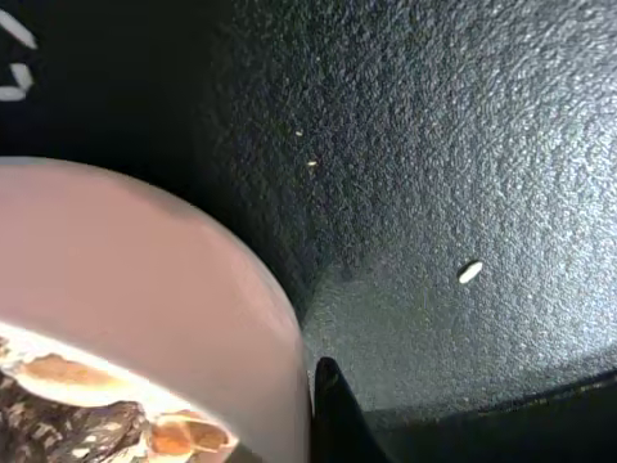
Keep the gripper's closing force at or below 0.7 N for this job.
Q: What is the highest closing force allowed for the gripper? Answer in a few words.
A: 0.7 N
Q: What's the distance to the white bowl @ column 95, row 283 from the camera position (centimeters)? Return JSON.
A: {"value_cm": 5.9}
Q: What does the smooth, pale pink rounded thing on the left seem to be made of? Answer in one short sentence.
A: It looks like glazed ceramic or smooth plastic.
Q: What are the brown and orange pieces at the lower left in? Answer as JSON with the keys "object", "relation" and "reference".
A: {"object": "brown and orange pieces", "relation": "in", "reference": "pale pinkish bowl"}
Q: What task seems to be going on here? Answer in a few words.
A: Possibly picking up small crumbs
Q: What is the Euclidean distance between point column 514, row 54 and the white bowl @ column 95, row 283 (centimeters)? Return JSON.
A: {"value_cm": 7.1}
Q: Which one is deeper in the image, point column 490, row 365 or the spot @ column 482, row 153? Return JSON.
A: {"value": "point column 490, row 365"}
